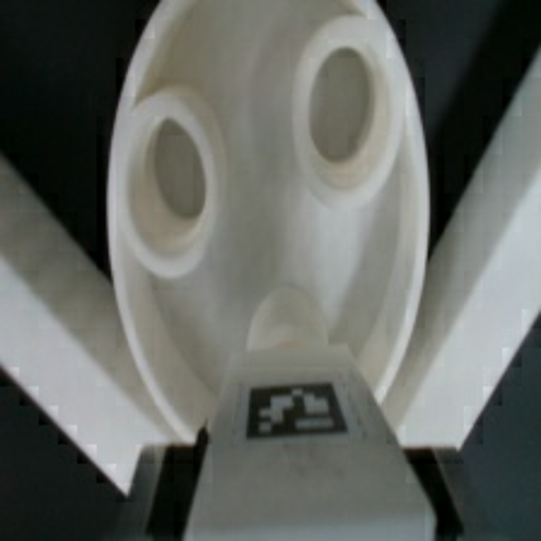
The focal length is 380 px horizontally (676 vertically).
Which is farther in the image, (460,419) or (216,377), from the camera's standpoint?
(216,377)

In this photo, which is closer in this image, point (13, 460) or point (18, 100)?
point (18, 100)

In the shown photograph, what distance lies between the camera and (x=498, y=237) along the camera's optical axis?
119mm

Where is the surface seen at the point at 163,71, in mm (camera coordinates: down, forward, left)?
(-36, 126, 37)

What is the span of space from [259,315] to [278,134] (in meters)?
0.039

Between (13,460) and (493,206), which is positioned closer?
(493,206)

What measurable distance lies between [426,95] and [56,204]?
5.60 inches

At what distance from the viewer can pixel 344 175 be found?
129mm

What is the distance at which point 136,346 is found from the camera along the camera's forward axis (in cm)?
13.0

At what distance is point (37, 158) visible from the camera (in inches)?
5.77

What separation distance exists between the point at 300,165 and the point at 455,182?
0.209 feet

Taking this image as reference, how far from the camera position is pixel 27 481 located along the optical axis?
6.85 inches

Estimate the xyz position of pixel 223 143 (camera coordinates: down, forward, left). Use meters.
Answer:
(-0.025, 0.136, 0.018)

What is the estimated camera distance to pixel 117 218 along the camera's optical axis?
12.3cm

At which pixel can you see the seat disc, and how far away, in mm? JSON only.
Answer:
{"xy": [266, 218], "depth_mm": 142}

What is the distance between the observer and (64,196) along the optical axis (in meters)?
0.149

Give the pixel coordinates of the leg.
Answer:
[303,435]

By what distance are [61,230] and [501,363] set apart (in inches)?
6.36

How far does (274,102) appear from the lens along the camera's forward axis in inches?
5.28
